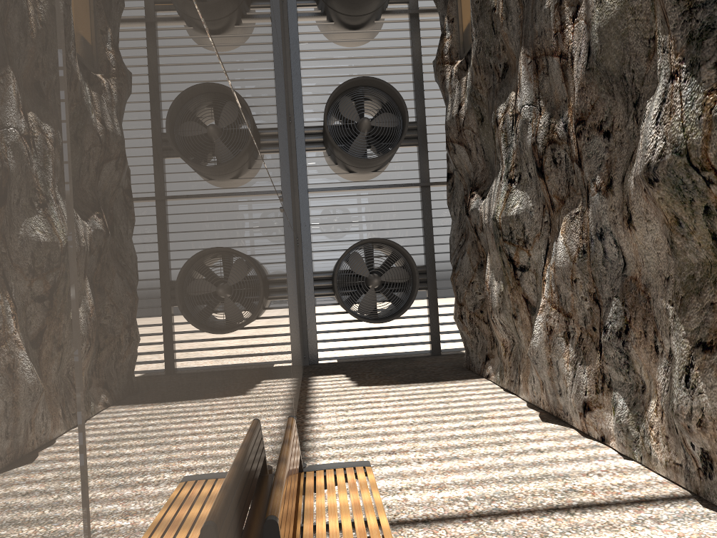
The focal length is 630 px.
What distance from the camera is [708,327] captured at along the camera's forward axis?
4150mm

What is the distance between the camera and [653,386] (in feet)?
16.4

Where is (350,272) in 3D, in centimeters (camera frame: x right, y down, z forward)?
(-15, 6, 1211)

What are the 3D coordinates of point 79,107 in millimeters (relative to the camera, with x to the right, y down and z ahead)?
(-403, -233, 915)

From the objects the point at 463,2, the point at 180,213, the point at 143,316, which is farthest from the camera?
the point at 463,2

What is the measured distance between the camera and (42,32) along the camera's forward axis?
0.80 meters

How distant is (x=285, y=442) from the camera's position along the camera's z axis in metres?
3.36

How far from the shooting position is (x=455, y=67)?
33.8 feet

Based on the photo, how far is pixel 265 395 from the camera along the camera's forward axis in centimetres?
355

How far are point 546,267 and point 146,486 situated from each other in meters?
6.40

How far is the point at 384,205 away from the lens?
526 inches

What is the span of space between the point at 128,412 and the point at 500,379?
27.8 feet

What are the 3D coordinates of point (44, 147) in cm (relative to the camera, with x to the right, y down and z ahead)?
(-39, -15, 79)

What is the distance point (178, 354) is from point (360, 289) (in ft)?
37.6

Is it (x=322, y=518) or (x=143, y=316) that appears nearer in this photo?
(x=143, y=316)

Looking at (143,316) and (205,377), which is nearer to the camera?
(143,316)

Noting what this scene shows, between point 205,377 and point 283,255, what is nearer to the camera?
point 205,377

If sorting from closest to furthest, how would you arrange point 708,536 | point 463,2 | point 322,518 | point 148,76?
point 148,76, point 322,518, point 708,536, point 463,2

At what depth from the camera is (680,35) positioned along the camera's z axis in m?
4.06

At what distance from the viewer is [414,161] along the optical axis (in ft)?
43.5

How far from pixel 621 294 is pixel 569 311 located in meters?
1.04

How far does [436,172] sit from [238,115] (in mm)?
10698

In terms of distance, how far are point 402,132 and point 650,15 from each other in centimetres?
778
